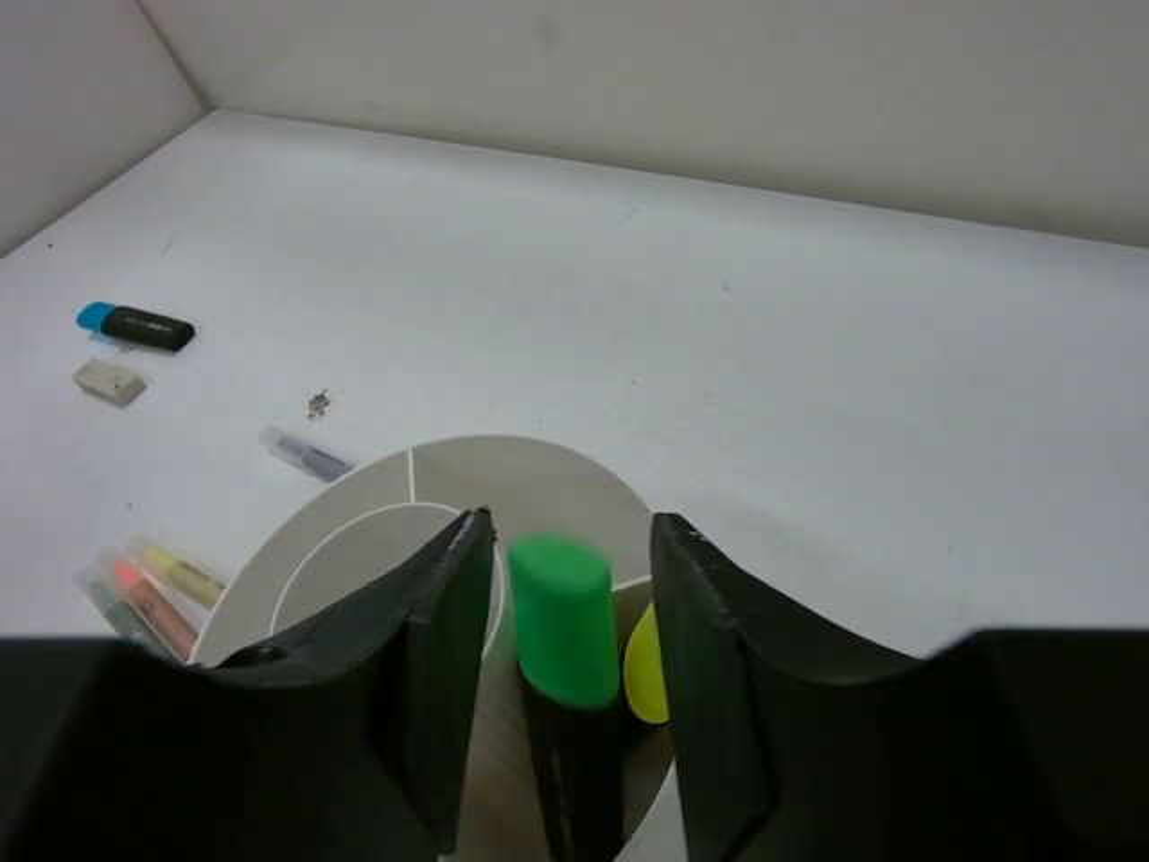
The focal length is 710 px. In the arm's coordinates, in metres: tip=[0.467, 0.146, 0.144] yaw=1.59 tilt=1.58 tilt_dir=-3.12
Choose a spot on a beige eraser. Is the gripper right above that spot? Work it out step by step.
Beige eraser: at (105, 381)
Going straight down, the gripper lands at: (581, 560)
Gap right in the image: about -0.345 m
Gap up in the image: about 0.243 m
Image right, in the arm's axes = (cos(yaw), sin(yaw)) = (cos(1.59), sin(1.59)) = (-0.019, 1.000)
Image up, in the arm's axes = (-sin(yaw), cos(yaw)) = (-1.000, -0.019)
Move = gap right * image right + gap up * image up = -0.345 * (-0.019, 1.000) + 0.243 * (-1.000, -0.019) = (-0.236, -0.350) m
Target = tip + move = (0.467, 0.146) + (-0.236, -0.350) = (0.231, -0.204) m
Length of the move = sqrt((-0.236)^2 + (-0.350)^2) = 0.422 m
Lined up (within 0.02 m)? 0.422 >= 0.02, so no
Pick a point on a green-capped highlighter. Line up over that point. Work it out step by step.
Green-capped highlighter: at (561, 579)
Going straight down, the gripper lands at: (581, 560)
Gap right in the image: about -0.004 m
Gap up in the image: about -0.005 m
Image right, in the arm's axes = (cos(yaw), sin(yaw)) = (cos(1.59), sin(1.59)) = (-0.019, 1.000)
Image up, in the arm's axes = (-sin(yaw), cos(yaw)) = (-1.000, -0.019)
Move = gap right * image right + gap up * image up = -0.004 * (-0.019, 1.000) + (-0.005) * (-1.000, -0.019) = (0.005, -0.004) m
Target = tip + move = (0.467, 0.146) + (0.005, -0.004) = (0.472, 0.142) m
Length of the move = sqrt(0.005^2 + (-0.004)^2) = 0.006 m
Lined up already (within 0.02 m)? 0.006 < 0.02, so yes
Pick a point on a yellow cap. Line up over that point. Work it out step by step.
Yellow cap: at (643, 683)
Going straight down, the gripper lands at: (581, 560)
Gap right in the image: about 0.010 m
Gap up in the image: about -0.020 m
Image right, in the arm's axes = (cos(yaw), sin(yaw)) = (cos(1.59), sin(1.59)) = (-0.019, 1.000)
Image up, in the arm's axes = (-sin(yaw), cos(yaw)) = (-1.000, -0.019)
Move = gap right * image right + gap up * image up = 0.010 * (-0.019, 1.000) + (-0.020) * (-1.000, -0.019) = (0.020, 0.010) m
Target = tip + move = (0.467, 0.146) + (0.020, 0.010) = (0.487, 0.156) m
Length of the move = sqrt(0.020^2 + 0.010^2) = 0.022 m
Lined up already (within 0.02 m)? 0.022 >= 0.02, so no
